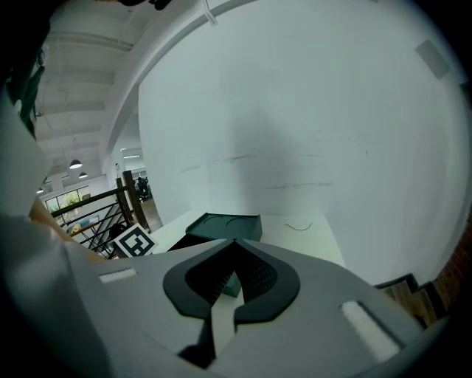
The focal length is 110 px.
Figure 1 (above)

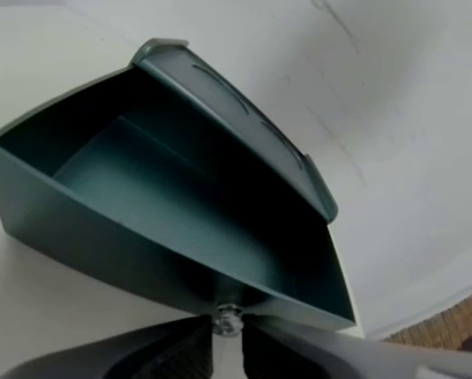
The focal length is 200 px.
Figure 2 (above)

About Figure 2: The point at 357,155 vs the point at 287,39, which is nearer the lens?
the point at 287,39
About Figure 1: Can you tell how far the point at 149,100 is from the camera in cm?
approximately 66.3cm
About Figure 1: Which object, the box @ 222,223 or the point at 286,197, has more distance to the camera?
the point at 286,197
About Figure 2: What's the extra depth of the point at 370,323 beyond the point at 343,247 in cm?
approximately 36.3cm
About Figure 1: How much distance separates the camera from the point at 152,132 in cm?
approximately 72.6cm
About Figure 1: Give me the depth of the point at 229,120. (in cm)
approximately 46.4cm
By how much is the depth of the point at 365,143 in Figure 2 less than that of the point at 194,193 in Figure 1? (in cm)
23.9cm
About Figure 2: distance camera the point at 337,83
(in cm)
approximately 37.2cm
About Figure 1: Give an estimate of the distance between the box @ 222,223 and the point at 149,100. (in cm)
approximately 115.7cm
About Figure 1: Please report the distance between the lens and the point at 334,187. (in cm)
approximately 36.2cm
